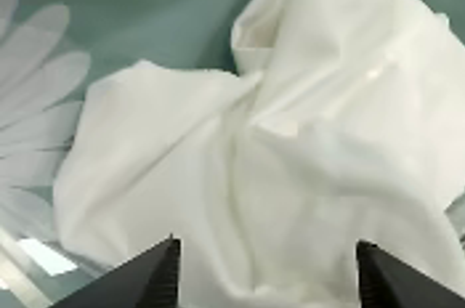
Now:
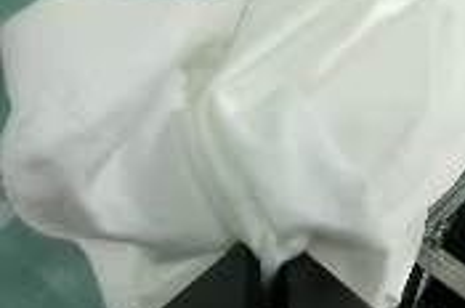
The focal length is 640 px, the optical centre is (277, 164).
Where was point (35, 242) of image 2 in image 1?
hidden
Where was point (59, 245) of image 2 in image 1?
hidden
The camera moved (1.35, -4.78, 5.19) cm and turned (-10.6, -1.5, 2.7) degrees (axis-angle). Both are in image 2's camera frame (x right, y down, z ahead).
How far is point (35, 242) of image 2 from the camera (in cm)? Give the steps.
Match in image 1: hidden, so can't triangulate
Depth ≈ 20.3 cm
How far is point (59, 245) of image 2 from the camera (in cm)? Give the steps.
Match in image 1: hidden, so can't triangulate
Depth ≈ 21.2 cm
